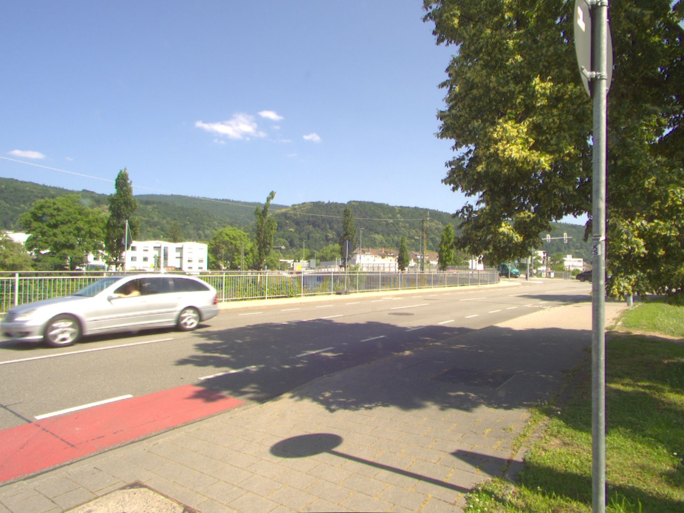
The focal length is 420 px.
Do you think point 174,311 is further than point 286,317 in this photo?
No

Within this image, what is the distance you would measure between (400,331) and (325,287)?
16478 millimetres

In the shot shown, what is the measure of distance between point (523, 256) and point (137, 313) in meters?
8.32

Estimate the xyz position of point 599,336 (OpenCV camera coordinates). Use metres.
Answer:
(5.49, 1.63, 8.85)

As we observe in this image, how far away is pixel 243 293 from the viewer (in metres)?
19.6

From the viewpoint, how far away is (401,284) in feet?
99.2

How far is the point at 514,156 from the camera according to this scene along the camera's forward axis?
3450 mm

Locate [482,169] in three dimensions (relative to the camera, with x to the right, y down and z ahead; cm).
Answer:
(142, -85, 424)

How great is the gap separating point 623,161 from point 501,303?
16427 millimetres

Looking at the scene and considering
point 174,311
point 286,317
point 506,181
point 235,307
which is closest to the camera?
point 506,181

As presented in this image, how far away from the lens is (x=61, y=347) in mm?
7979

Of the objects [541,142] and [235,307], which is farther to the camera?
[235,307]

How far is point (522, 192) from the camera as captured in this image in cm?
409

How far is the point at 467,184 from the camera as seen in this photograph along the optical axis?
4.21 m

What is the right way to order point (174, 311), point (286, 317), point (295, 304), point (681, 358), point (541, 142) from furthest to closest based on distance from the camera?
point (295, 304)
point (286, 317)
point (174, 311)
point (681, 358)
point (541, 142)

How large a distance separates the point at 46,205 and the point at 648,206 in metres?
96.1

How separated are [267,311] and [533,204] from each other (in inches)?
507

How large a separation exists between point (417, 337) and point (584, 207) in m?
6.06

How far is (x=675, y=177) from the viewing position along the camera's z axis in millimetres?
3972

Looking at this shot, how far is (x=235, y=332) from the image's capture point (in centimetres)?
990

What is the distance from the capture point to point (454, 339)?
876cm

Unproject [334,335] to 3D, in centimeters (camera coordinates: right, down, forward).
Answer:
(-17, 179, 986)

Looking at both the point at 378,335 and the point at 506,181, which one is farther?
the point at 378,335
